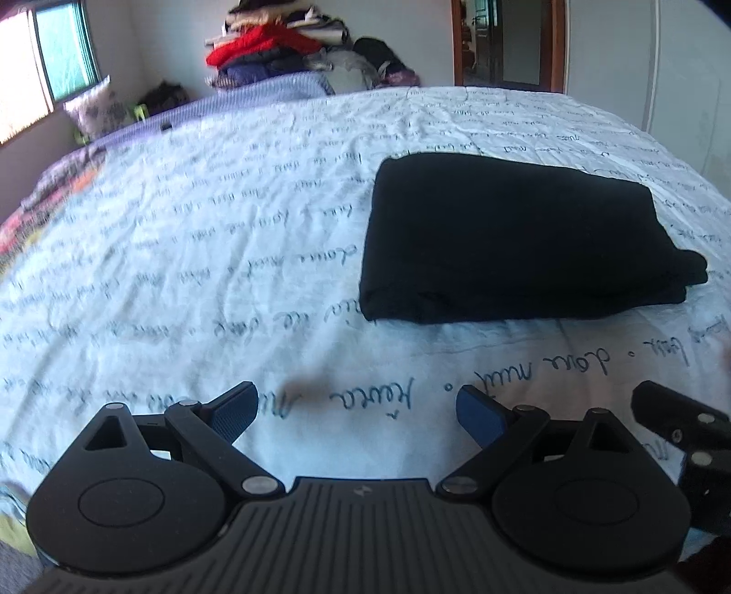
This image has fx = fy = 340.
Find the distance between the spot at (x=354, y=14) and the camera.
approx. 71.3 inches

Please identify which of the spot at (x=167, y=324) and the spot at (x=615, y=518) is nearest the camera.
the spot at (x=615, y=518)

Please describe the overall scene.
A black gripper is in the foreground, facing a wide surface covered with a white printed sheet that has a folded dark cloth lying on it. Behind it are a pile of clothes, a doorway and, on the left, a bright window.

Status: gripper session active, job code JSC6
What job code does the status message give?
The job code is JSC6.

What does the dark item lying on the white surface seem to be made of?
Soft fabric

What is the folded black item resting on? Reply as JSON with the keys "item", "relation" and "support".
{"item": "folded black item", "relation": "on", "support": "white patterned sheet"}

The bed at (x=183, y=274) from the spot at (x=437, y=444), distance?
approx. 9.8 inches

What depth would a depth sensor at the camera report for the bed at (x=183, y=274)?
approx. 10.7 inches

